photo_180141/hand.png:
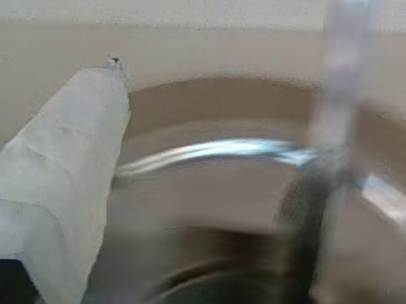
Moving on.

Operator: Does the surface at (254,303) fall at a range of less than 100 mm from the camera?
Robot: no
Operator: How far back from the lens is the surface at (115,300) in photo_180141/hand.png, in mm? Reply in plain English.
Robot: The distance from the camera to the surface at (115,300) in photo_180141/hand.png is 255 mm.
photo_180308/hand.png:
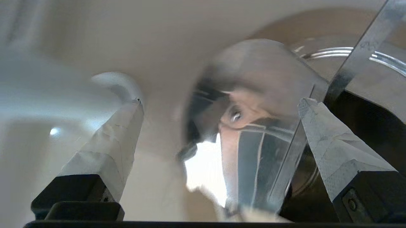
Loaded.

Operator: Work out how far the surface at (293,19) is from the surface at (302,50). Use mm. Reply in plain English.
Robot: Going straight from the surface at (293,19) to the surface at (302,50) covers 33 mm.
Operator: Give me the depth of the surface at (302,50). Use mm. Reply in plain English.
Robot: In camera coordinates, the surface at (302,50) has a depth of 200 mm.
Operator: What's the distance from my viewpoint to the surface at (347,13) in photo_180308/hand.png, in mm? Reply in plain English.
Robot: The surface at (347,13) in photo_180308/hand.png sits 201 mm from the camera.
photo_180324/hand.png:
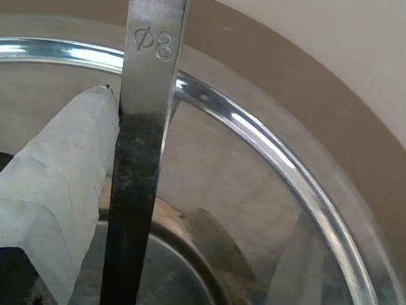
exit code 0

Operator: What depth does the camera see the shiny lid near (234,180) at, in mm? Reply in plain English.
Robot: From the lens, the shiny lid near (234,180) is about 164 mm away.
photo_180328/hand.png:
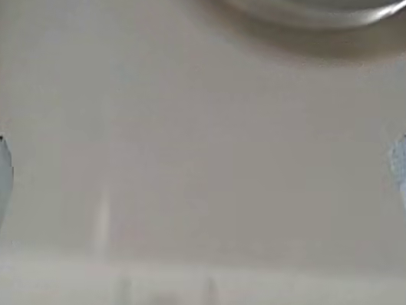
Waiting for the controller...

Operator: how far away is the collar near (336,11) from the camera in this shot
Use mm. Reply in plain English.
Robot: The image puts the collar near (336,11) at a depth of 435 mm.
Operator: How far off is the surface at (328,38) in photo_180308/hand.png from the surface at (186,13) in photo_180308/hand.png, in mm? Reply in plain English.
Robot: The Euclidean distance from the surface at (186,13) in photo_180308/hand.png to the surface at (328,38) in photo_180308/hand.png measures 143 mm.
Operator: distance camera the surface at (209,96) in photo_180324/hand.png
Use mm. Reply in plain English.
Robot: From the lens, the surface at (209,96) in photo_180324/hand.png is about 168 mm away.
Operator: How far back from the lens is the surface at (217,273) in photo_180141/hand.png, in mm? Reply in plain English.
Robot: The surface at (217,273) in photo_180141/hand.png is at a depth of 258 mm.
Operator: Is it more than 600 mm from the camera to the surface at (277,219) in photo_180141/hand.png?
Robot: no
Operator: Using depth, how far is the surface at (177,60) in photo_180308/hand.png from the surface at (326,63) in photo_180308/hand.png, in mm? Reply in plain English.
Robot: The surface at (177,60) in photo_180308/hand.png and the surface at (326,63) in photo_180308/hand.png are 147 mm apart.
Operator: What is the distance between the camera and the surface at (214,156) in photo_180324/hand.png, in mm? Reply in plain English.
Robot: The camera sees the surface at (214,156) in photo_180324/hand.png at a depth of 165 mm.
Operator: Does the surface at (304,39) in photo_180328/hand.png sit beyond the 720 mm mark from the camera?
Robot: no
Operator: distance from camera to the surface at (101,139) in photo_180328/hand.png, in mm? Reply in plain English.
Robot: The surface at (101,139) in photo_180328/hand.png sits 389 mm from the camera.
